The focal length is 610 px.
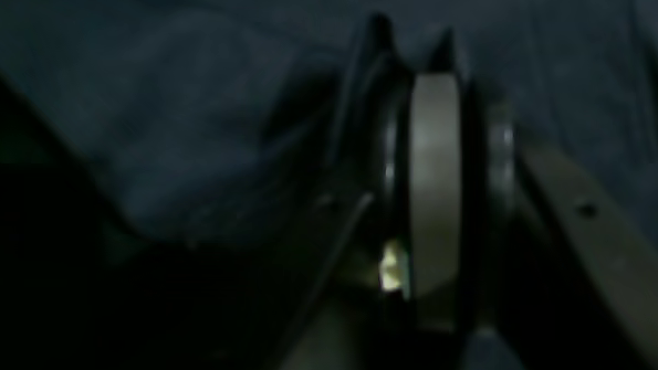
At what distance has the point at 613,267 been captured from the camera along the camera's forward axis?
0.066 meters

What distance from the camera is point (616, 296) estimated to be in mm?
61

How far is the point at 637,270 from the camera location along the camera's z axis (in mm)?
65

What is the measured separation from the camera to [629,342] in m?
0.055

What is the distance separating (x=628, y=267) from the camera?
6.6 cm

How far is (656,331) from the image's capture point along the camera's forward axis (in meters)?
0.056

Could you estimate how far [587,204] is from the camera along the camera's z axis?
0.078 meters
